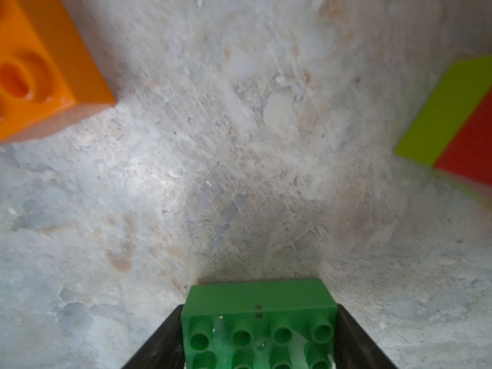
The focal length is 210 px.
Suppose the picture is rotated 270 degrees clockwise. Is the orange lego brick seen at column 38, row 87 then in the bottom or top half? Bottom.
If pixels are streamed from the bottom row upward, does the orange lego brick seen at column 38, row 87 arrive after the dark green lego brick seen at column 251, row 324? Yes.
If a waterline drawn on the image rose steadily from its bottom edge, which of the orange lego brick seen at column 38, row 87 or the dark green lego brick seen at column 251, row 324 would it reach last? The orange lego brick.
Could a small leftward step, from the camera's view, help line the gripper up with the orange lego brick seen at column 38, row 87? Yes.
